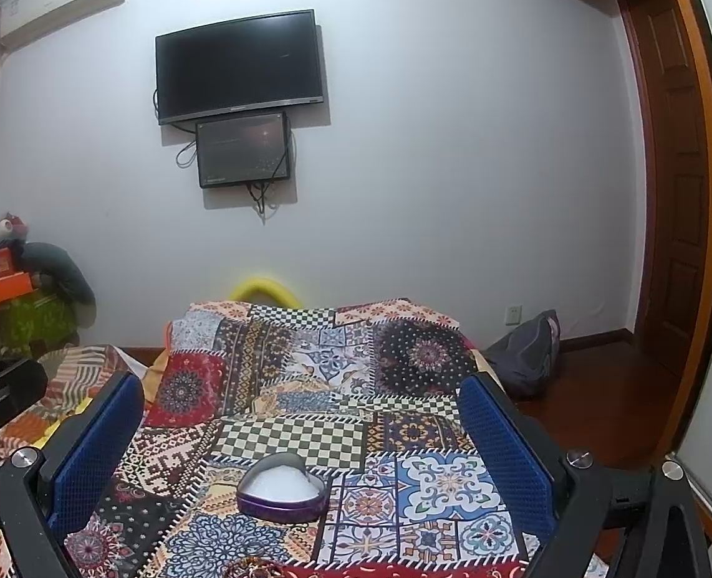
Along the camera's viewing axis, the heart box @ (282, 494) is 0.40 m out.
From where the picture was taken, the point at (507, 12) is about 1.42 m away.
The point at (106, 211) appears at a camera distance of 1.55 m.
